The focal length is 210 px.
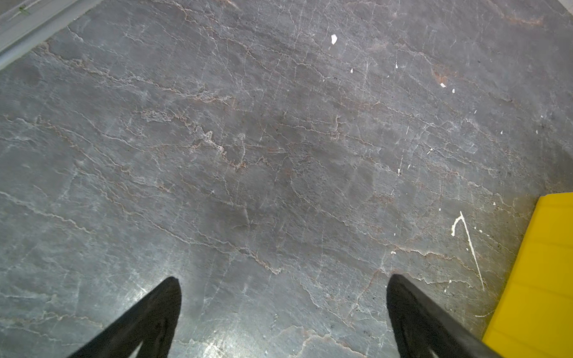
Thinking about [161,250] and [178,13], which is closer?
[161,250]

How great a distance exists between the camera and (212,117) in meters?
0.17

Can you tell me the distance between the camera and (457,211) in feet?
0.70

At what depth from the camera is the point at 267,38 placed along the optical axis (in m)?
0.19

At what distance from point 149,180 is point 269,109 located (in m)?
0.11

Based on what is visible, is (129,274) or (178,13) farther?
(178,13)

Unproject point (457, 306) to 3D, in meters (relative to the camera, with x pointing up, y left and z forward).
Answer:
(-0.108, -0.155, 0.197)

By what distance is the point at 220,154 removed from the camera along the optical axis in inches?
6.58

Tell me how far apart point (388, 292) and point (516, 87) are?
326 mm

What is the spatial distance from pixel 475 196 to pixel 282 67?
228 millimetres

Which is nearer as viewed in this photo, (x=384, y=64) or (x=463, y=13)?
(x=384, y=64)

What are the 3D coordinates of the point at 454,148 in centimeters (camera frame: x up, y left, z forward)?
(3.0, -17.5, 22.3)

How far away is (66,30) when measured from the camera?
0.505 ft

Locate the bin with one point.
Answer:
(547, 278)

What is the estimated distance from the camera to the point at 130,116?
155 mm

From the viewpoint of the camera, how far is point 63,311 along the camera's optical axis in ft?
0.43

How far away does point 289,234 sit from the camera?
6.73 inches

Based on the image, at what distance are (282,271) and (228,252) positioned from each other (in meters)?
0.04
